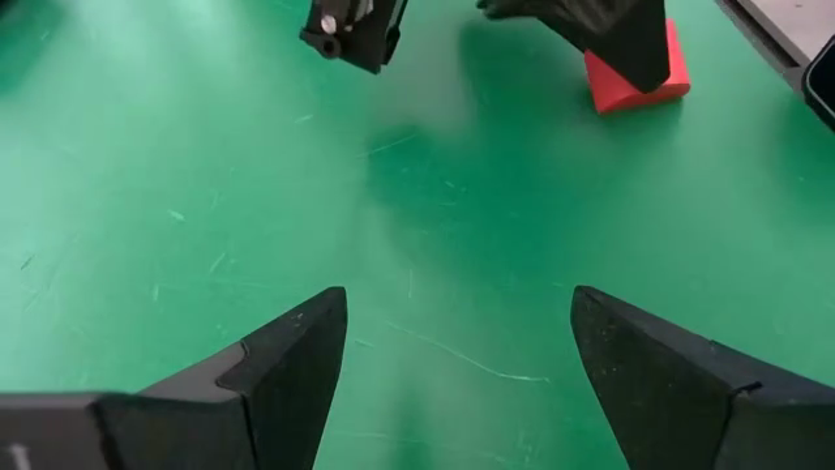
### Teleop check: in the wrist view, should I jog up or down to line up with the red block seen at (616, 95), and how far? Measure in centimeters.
up by 5.2

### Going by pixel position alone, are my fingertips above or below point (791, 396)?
above

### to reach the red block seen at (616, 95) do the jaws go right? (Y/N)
Y

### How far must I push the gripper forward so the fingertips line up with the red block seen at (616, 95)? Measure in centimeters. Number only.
8.7

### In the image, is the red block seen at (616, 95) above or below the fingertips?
above

